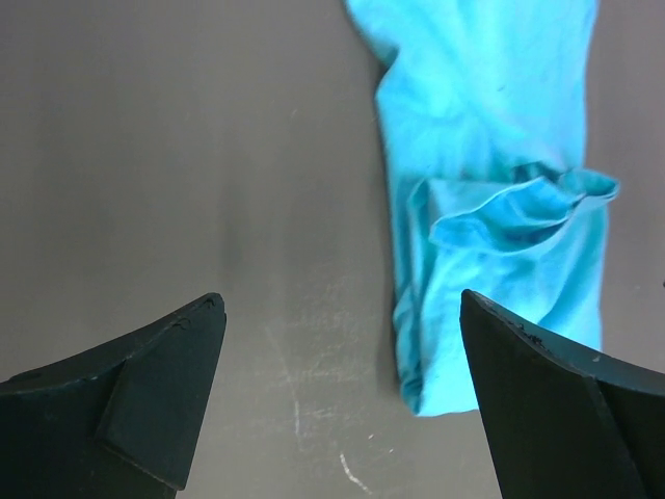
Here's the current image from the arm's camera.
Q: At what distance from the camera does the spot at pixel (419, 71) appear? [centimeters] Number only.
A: 27.7
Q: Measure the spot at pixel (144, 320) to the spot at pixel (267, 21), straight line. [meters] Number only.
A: 0.196
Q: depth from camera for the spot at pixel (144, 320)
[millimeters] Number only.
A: 225
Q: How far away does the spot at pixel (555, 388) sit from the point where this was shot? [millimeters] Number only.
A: 81
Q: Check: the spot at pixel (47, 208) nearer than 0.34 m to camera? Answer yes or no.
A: yes
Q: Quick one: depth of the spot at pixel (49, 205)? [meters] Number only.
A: 0.207
